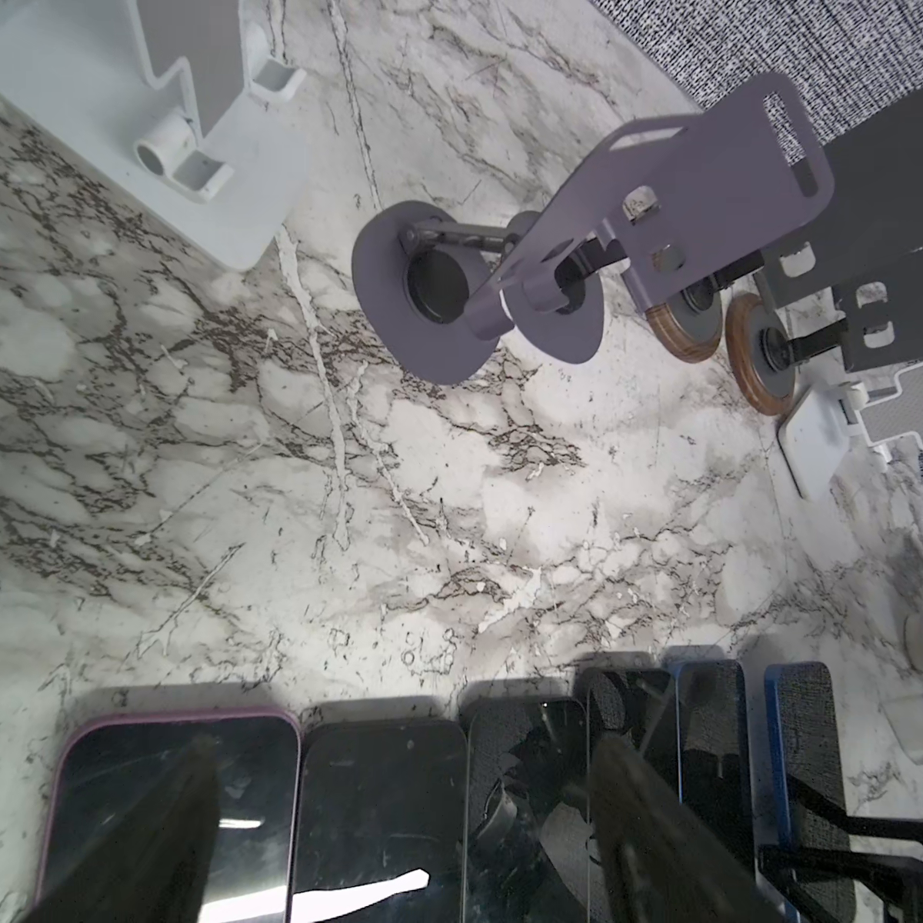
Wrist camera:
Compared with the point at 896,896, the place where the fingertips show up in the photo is higher.
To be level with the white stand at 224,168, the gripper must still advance 12.8 centimeters.
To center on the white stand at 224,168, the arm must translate left.
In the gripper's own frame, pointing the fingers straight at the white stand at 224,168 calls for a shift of 5.5 centimeters left and 9.6 centimeters up.
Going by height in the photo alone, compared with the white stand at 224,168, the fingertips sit lower.
